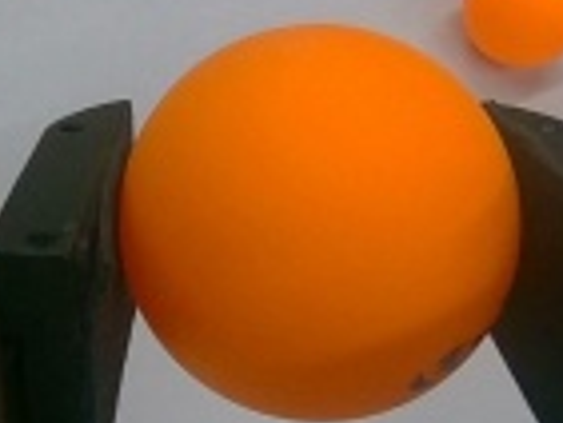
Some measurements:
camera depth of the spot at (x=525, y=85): 300 millimeters
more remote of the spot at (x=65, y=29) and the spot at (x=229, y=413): The spot at (x=65, y=29)
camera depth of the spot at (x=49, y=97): 262 millimeters
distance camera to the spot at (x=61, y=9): 276 millimeters
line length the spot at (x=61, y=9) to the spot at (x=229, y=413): 140 millimeters
